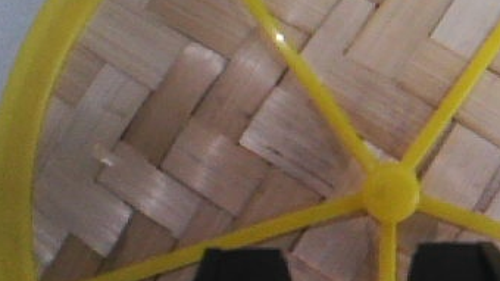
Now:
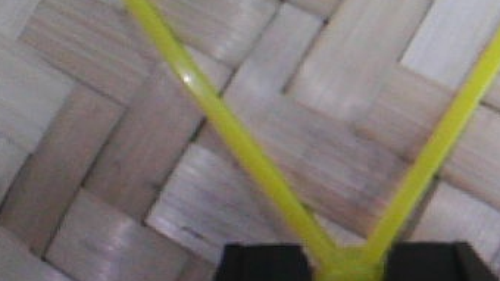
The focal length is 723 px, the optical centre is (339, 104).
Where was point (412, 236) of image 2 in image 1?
[434, 161]
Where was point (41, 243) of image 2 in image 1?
[158, 156]
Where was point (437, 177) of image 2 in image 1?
[454, 119]
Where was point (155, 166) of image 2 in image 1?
[248, 102]
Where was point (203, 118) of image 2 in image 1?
[285, 69]
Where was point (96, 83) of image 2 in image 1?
[205, 41]
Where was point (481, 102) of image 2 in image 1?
[488, 68]
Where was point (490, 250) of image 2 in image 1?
[490, 174]
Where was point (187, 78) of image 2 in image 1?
[275, 40]
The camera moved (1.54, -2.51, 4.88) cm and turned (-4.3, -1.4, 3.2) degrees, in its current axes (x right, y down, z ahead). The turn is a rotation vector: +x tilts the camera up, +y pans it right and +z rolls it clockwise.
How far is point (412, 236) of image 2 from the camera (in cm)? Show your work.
Match in image 1: (434, 161)
Lens distortion: small
With the camera's turn undone = (434, 161) rotated by (4.3, 1.4, -3.2) degrees = (453, 101)
Parallax in y = 101 - 236 = -135 px
Pixels from centre = 101 - 104 = -3 px
Depth = (focal length * move down - pixels from centre * move ahead) / parallax = (723 * (-2.51) - (-3) * 4.88) / (-135) = (-1814.73 - (-14.64)) / (-135) = -1800.09 / (-135) = 13.3 cm
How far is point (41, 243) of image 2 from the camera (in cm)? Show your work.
Match in image 1: (158, 156)
Lens distortion: small
With the camera's turn undone = (158, 156) rotated by (4.3, 1.4, -3.2) degrees = (179, 111)
Parallax in x = 179 - 41 = 138 px
Pixels from centre = 179 - 339 = -160 px
Depth = (focal length * move right - pixels from centre * move ahead) / parallax = (723 * 1.54 - (-160) * 4.88) / 138 = (1113.42 - (-780.8)) / 138 = 1894.22 / 138 = 13.7 cm
